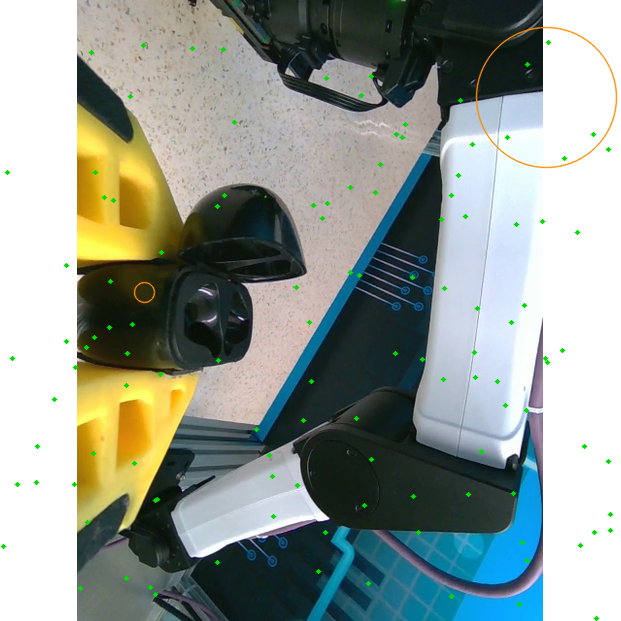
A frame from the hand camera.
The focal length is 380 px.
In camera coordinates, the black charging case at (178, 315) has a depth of 7 cm.
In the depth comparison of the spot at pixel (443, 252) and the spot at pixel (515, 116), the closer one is the spot at pixel (515, 116).
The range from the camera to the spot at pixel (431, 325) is 21 cm.
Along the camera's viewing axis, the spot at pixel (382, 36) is 20 cm out.
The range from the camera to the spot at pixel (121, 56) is 27 cm.
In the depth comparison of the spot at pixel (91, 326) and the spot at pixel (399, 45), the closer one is the spot at pixel (91, 326).
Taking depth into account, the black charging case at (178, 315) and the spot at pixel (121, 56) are 30 cm apart.
